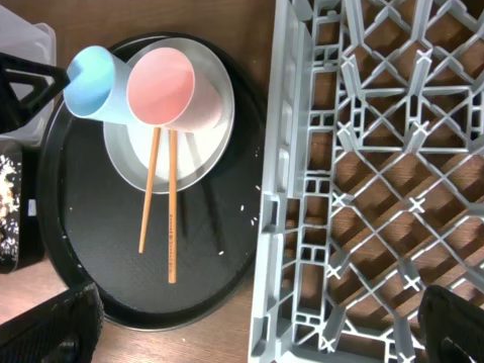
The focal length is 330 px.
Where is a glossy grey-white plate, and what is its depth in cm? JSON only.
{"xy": [127, 140], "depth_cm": 42.9}
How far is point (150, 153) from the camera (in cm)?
41.7
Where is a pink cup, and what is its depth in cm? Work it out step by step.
Location: (172, 95)
Edge pixels: (139, 61), (200, 129)
Span in the image = sqrt((200 - 139)**2 + (129 - 61)**2) = 91 px
Real span ~ 8.9 cm
Depth = focal length * real span / span in the image = 330 * 8.9 / 91 = 32.3 cm
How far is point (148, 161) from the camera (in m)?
0.417
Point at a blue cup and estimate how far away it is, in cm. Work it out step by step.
Location: (98, 71)
Edge pixels: (100, 121), (108, 52)
Span in the image = sqrt((108 - 100)**2 + (121 - 52)**2) = 69 px
Real span ~ 7.3 cm
Depth = focal length * real span / span in the image = 330 * 7.3 / 69 = 34.9 cm
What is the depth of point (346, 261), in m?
0.280
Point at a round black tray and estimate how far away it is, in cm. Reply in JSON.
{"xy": [89, 209], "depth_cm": 45.0}
